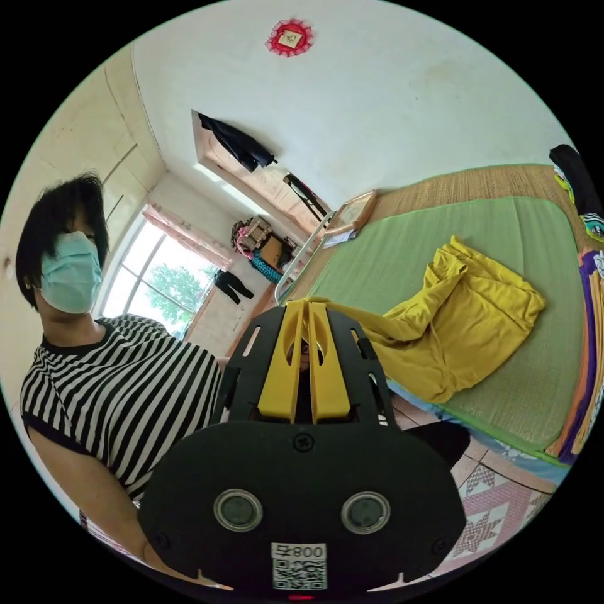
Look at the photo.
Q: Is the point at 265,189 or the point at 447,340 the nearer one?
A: the point at 447,340
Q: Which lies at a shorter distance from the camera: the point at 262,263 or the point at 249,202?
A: the point at 249,202
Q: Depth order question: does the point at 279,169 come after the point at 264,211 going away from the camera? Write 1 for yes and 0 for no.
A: 0
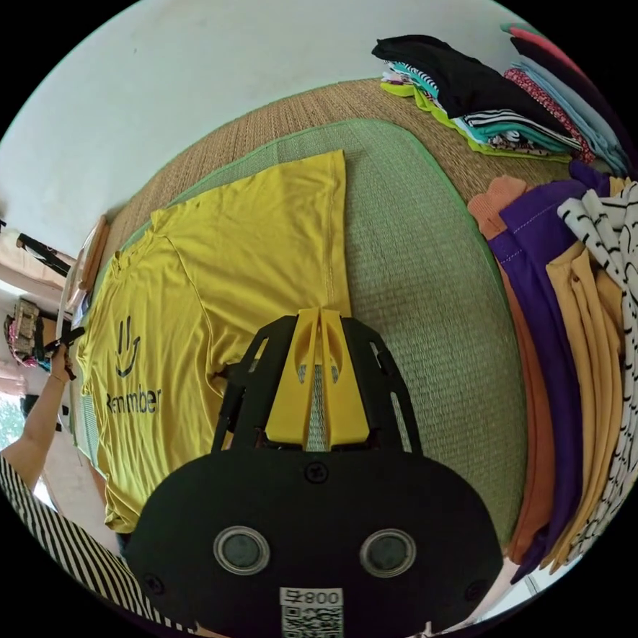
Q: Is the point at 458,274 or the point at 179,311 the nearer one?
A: the point at 458,274
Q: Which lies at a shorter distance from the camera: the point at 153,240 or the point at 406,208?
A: the point at 406,208
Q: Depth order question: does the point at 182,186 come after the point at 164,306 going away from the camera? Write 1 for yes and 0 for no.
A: 1
